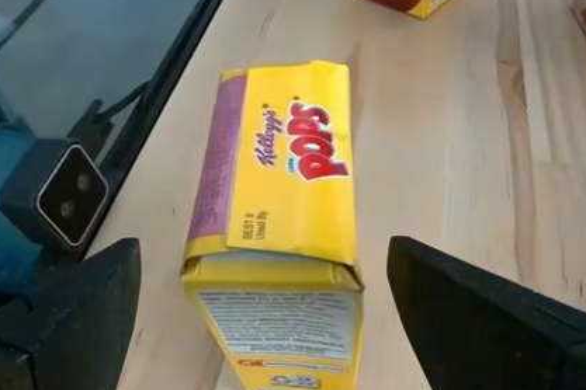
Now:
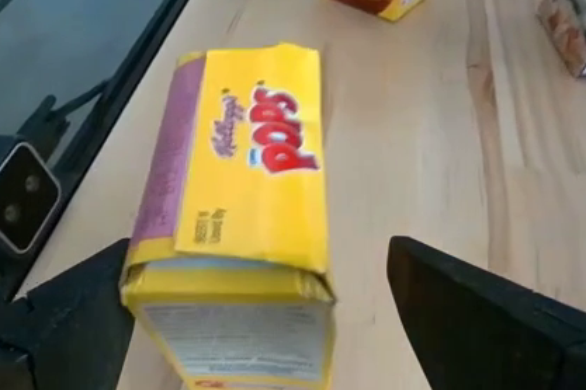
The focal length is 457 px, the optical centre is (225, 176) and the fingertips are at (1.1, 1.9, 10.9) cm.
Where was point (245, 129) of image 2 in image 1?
[283, 141]
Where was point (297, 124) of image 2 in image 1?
[329, 134]
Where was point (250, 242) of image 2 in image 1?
[289, 239]
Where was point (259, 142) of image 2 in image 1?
[296, 152]
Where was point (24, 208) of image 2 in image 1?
[77, 205]
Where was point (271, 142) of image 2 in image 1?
[306, 152]
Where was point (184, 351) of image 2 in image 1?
[230, 332]
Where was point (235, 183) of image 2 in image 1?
[275, 188]
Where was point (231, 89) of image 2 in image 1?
[270, 104]
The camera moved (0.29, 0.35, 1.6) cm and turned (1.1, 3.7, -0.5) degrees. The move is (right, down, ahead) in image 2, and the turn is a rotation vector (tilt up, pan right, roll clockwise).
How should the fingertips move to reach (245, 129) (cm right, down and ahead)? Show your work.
Same point in image 1: (283, 141)
Lens distortion: small
Corrected for the turn = (283, 141) rotated by (-1.1, -3.7, 0.5) degrees = (253, 150)
Parallax in y = 150 - 129 = 21 px
Pixels from centre = 150 - 176 = -26 px
Depth = (focal length * move down - pixels from centre * move ahead) / parallax = (457 * 0.35 - (-26) * 1.6) / 21 = (159.95 - (-41.6)) / 21 = 201.55 / 21 = 9.6 cm
Right of the camera = (x - centre x) * depth / focal length = (245 - 225) * 9.6 / 457 = 0.4 cm
Down from the camera = (y - centre y) * depth / focal length = (129 - 176) * 9.6 / 457 = -1.0 cm
From the fingertips = (right, down, depth) - fingertips = (0.4, -1.0, 9.6) - (1.1, 1.9, 10.9) = (-0.7, -2.9, -1.3) cm
If I closed now, would that point be between the fingertips? no
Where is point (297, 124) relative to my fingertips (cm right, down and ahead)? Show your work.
Same point in image 1: (329, 134)
Lens distortion: small
Corrected for the turn = (329, 134) rotated by (-1.1, -3.7, 0.5) degrees = (299, 144)
Parallax in y = 144 - 124 = 20 px
Pixels from centre = 144 - 176 = -32 px
Depth = (focal length * move down - pixels from centre * move ahead) / parallax = (457 * 0.35 - (-32) * 1.6) / 20 = (159.95 - (-51.2)) / 20 = 211.15 / 20 = 10.6 cm
Right of the camera = (x - centre x) * depth / focal length = (297 - 225) * 10.6 / 457 = 1.7 cm
Down from the camera = (y - centre y) * depth / focal length = (124 - 176) * 10.6 / 457 = -1.2 cm
From the fingertips = (right, down, depth) - fingertips = (1.7, -1.2, 10.6) - (1.1, 1.9, 10.9) = (0.6, -3.1, -0.3) cm
If I closed now, would that point be between the fingertips? no
